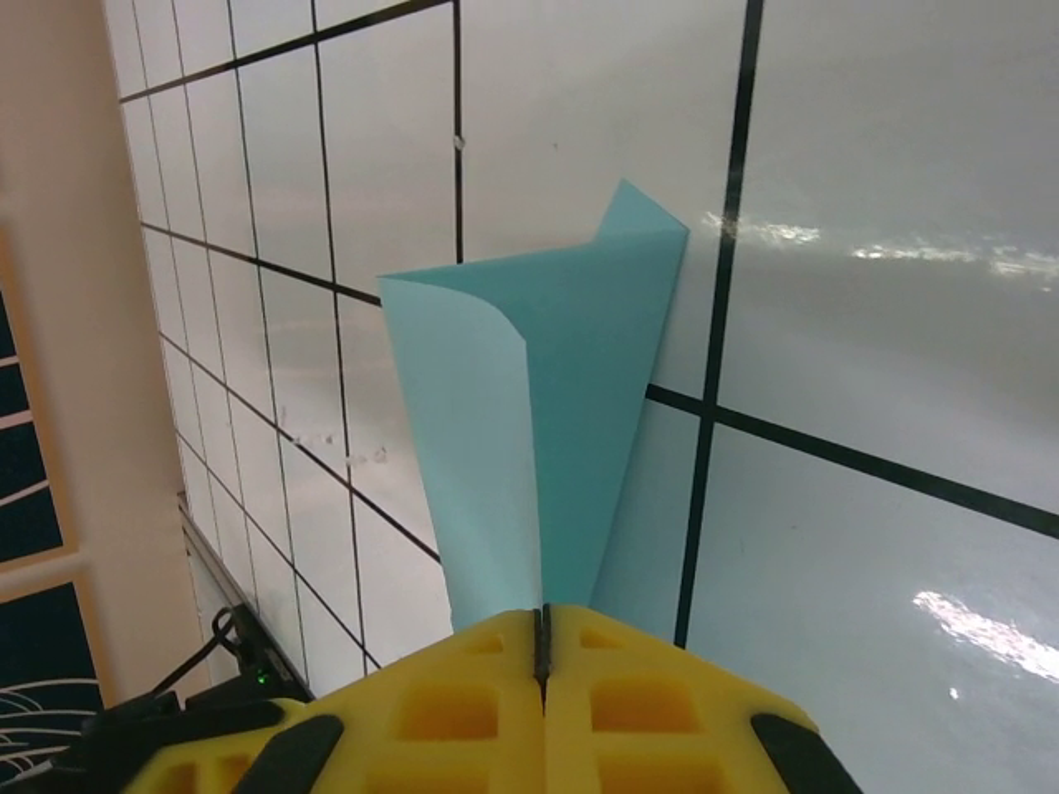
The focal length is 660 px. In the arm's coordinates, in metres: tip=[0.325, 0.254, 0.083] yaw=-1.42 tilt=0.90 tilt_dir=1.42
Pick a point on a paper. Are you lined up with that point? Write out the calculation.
Paper: pixel (541, 310)
Going straight down, the gripper lands at: (803, 512)
Offset right in the image ≈ -0.053 m
Offset up in the image ≈ 0.041 m
Image right, in the arm's axes = (cos(yaw), sin(yaw)) = (cos(-1.42), sin(-1.42)) = (0.150, -0.989)
Image up, in the arm's axes = (-sin(yaw), cos(yaw)) = (0.989, 0.150)
Move = offset right × image right + offset up × image up = -0.053 × (0.150, -0.989) + 0.041 × (0.989, 0.150) = (0.033, 0.059) m
New position = tip + move = (0.325, 0.254) + (0.033, 0.059) = (0.358, 0.313) m
Length of the move = √(0.033² + 0.059²) = 0.068 m
Lined up (within 0.02 m)? 0.068 ≥ 0.02, so no
